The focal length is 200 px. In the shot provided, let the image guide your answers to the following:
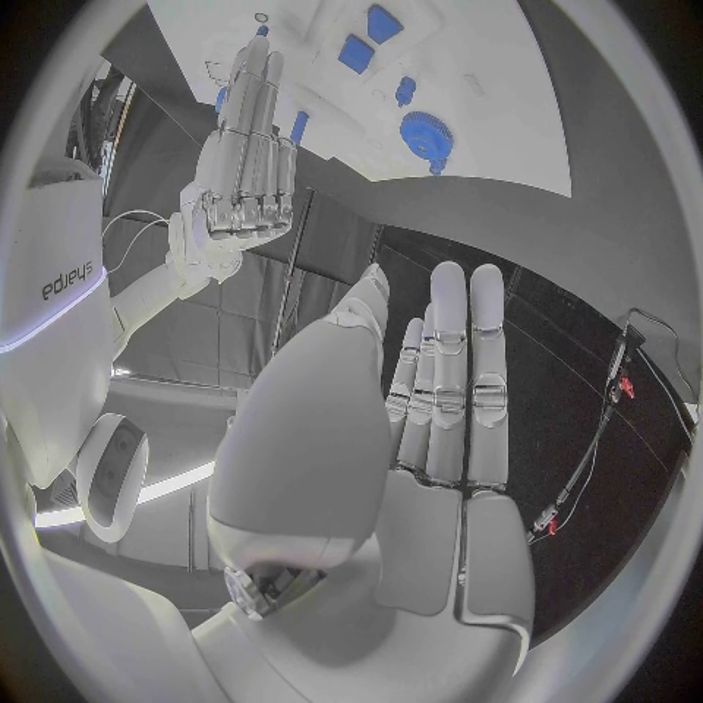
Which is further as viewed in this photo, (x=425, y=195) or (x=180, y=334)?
(x=180, y=334)

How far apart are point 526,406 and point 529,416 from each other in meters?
0.033

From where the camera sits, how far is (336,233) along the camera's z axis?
97.9 cm

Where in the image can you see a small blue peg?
(299, 128)

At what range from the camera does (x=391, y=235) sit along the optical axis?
40.18 inches

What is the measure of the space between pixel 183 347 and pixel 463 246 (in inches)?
61.08

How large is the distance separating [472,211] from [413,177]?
117 mm

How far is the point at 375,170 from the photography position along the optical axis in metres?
0.332

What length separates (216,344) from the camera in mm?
1077

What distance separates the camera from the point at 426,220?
47.8 centimetres

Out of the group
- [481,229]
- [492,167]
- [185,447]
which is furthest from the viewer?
[185,447]

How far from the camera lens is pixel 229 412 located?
2215 mm

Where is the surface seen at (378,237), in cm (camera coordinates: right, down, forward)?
(13.6, -53.2, 108.1)

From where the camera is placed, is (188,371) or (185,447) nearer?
(188,371)

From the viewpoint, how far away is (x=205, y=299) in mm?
937

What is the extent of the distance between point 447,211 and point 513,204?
0.184m

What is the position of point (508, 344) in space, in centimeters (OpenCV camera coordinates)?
(58.8, -2.2, 62.7)

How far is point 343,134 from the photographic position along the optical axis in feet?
0.775
